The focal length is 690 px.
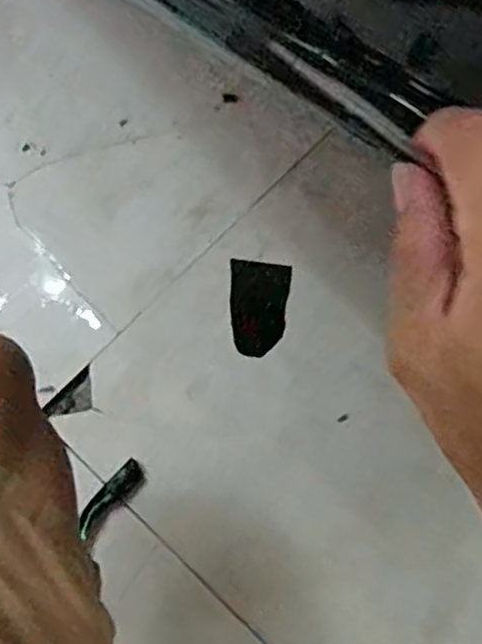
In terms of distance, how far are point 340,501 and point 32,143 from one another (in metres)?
0.528

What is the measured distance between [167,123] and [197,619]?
21.30 inches

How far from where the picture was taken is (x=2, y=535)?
398mm

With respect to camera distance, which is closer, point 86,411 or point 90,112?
point 86,411

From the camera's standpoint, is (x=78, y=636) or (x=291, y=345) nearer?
(x=78, y=636)

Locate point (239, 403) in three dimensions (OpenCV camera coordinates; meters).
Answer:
(-0.001, 0.082, 0.709)

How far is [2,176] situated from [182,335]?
28.5 cm

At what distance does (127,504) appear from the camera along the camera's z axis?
2.217 ft

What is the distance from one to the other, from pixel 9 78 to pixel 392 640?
0.752 metres

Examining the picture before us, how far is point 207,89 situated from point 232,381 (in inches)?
14.28

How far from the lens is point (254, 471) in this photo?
68.2 cm

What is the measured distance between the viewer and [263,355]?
73.0 cm

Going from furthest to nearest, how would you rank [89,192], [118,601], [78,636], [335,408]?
[89,192], [335,408], [118,601], [78,636]

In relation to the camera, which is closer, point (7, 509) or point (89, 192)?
point (7, 509)

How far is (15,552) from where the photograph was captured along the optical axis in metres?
0.399

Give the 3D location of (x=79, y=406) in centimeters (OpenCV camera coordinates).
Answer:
(-16.3, 8.4, 71.1)

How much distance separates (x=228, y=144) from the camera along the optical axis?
81.1 cm

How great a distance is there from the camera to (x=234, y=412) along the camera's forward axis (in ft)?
2.314

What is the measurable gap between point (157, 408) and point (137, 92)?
386mm

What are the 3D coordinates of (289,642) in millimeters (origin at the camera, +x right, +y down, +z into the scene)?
(45, 293, 645)

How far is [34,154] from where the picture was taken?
2.665 feet

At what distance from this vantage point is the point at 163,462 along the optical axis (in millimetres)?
689

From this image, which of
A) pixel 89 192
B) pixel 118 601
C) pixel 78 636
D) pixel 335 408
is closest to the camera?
pixel 78 636
